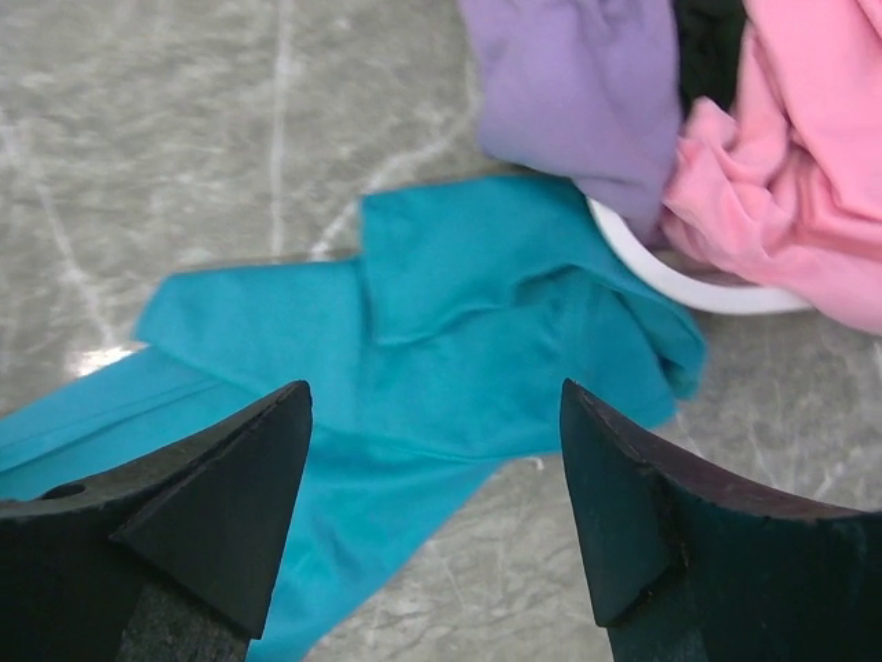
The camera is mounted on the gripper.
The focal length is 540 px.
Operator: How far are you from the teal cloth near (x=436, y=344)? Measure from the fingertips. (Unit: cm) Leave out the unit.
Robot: 15.6
